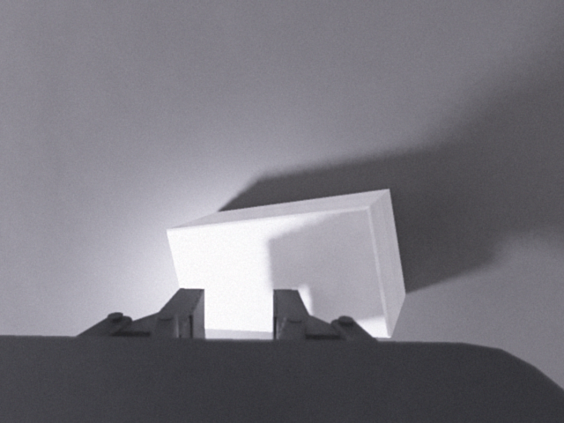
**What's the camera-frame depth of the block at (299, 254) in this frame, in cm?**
15.0

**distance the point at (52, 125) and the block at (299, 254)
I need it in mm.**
214

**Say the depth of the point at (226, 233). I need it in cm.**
16.3

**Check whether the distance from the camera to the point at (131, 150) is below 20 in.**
Yes.

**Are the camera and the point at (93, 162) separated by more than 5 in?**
Yes.

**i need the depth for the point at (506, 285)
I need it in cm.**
16.0

